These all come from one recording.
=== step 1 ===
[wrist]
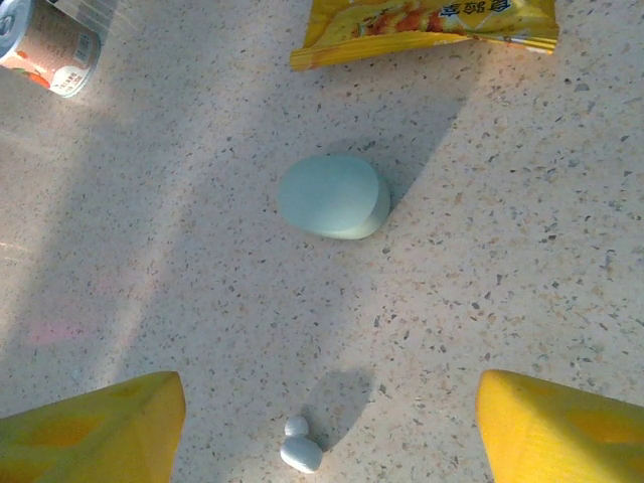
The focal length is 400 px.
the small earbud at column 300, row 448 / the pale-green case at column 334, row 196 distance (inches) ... 4.9
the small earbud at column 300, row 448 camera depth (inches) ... 7.5
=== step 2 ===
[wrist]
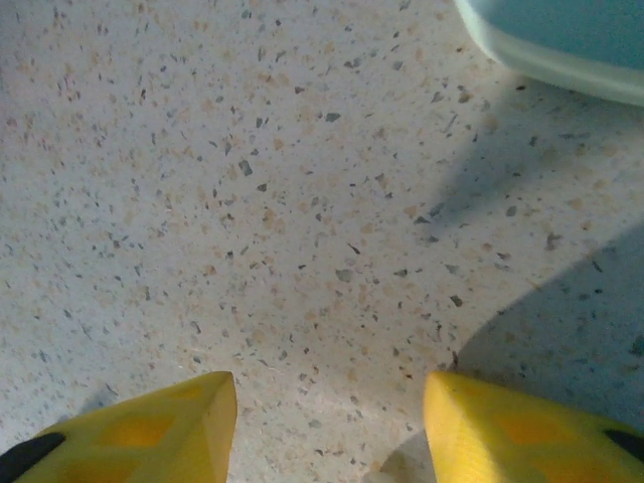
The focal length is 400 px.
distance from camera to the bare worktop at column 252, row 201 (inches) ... 4.3
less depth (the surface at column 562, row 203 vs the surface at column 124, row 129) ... surface at column 562, row 203
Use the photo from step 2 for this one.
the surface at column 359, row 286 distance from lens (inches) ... 3.9
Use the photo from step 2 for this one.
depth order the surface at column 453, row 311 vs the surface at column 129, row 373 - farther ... surface at column 129, row 373
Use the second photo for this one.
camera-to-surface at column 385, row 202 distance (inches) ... 3.7
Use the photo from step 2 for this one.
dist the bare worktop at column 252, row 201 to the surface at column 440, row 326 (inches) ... 2.3
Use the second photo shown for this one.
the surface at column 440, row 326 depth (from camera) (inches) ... 3.6
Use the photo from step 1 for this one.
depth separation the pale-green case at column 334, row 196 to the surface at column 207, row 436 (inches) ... 1.5
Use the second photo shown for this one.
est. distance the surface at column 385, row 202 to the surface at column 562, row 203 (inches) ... 1.4
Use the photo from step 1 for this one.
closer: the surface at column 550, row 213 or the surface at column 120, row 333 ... surface at column 550, row 213
